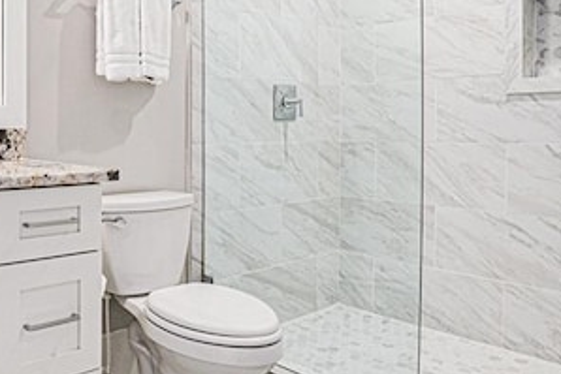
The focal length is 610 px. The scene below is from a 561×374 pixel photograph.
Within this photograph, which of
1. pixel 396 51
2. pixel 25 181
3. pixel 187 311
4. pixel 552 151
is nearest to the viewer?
pixel 25 181

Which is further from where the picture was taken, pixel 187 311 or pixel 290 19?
pixel 290 19

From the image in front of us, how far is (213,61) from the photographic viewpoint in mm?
2447

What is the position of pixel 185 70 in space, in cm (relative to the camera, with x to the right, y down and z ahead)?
(-38, -47, 240)

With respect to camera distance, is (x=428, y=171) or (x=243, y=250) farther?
(x=428, y=171)

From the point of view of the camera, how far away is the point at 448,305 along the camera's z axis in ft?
9.68

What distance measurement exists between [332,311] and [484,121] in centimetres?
104

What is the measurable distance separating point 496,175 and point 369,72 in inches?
31.6

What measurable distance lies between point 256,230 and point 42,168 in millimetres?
1192

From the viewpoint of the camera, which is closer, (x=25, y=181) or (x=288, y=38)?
(x=25, y=181)

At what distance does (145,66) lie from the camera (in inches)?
81.5

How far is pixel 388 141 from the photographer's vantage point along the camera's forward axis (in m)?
2.22

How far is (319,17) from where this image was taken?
249 cm

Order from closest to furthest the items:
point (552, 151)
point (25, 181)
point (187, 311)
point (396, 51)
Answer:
point (25, 181) < point (187, 311) < point (396, 51) < point (552, 151)

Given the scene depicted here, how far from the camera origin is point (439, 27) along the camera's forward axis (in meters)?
2.87

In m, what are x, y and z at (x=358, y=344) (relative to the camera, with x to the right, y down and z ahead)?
(0.25, 0.55, 2.33)

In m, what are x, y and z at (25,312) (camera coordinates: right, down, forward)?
(-0.59, 0.30, 1.37)

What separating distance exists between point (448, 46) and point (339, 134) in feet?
2.52

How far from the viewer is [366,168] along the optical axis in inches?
92.4

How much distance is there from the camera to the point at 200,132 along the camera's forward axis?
246 cm

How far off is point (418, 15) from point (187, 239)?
3.55 ft

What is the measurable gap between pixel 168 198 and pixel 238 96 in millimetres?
602

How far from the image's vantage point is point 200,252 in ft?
8.25
